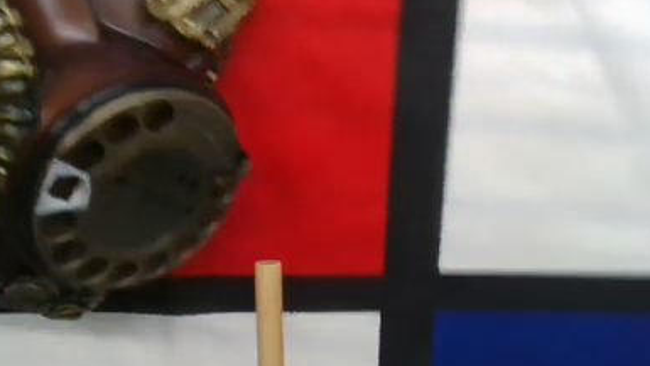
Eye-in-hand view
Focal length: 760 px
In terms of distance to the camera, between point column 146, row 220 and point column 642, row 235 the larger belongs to point column 642, row 235.
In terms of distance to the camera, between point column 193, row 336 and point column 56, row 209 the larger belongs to point column 193, row 336.
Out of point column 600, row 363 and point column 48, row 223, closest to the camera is point column 48, row 223.
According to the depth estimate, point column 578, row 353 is 383 mm from the camera.
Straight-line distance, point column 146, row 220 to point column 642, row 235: 234 mm.
